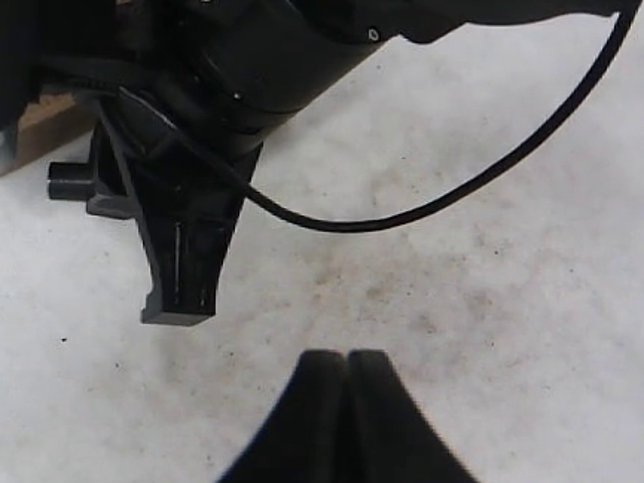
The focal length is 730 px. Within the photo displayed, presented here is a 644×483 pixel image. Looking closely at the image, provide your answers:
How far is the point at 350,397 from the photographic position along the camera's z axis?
9.9 centimetres

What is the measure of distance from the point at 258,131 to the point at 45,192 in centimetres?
14.7

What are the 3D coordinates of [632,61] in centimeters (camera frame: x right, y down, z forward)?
(19.2, -11.2, 45.0)

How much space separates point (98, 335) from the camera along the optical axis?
332 mm

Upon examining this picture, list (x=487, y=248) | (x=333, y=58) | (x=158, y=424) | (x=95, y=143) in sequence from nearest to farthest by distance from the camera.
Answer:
(x=333, y=58) → (x=95, y=143) → (x=158, y=424) → (x=487, y=248)

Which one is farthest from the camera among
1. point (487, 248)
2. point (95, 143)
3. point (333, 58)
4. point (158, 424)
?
point (487, 248)

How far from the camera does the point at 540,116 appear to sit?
0.422m

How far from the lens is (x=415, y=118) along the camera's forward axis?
0.403 metres

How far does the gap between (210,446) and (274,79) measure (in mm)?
183

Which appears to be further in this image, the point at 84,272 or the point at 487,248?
the point at 487,248

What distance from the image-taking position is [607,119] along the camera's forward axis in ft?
1.419

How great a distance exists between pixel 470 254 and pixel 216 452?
6.34 inches

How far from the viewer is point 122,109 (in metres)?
0.247

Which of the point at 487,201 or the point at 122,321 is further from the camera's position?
the point at 487,201

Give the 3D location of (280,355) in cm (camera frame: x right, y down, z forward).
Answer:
(-1.9, 5.3, 34.8)

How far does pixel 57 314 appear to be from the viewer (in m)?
0.330

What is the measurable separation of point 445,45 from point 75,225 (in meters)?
0.229

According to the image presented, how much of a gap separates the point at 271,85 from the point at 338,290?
0.165m

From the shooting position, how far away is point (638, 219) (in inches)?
16.41

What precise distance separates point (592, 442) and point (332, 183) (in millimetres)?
183

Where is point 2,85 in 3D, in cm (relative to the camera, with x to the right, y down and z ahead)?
(-8.7, -4.3, 20.0)

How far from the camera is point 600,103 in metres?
0.435
